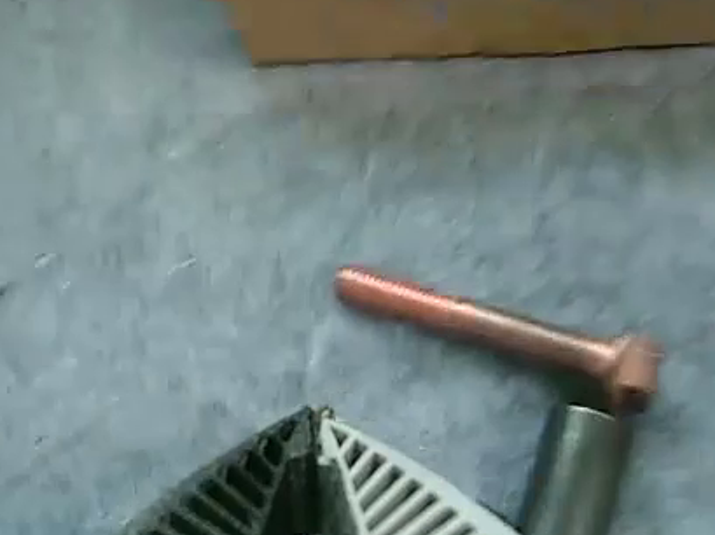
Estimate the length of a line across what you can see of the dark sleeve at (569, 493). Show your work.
Real size ≈ 1.6 cm
Edge pixels: (528, 482), (614, 505)
Size in the image = sqrt((614 - 528)^2 + (505 - 482)^2) = 89 px
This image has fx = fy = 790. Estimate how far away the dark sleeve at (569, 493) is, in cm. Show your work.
Depth = focal length * real size / size in the image = 790 * 1.6 / 89 = 14.2 cm
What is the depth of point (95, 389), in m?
0.190
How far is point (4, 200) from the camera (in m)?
0.220
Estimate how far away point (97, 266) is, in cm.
20.6
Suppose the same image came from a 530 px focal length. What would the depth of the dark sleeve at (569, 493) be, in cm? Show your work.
Depth = focal length * real size / size in the image = 530 * 1.6 / 89 = 9.5 cm
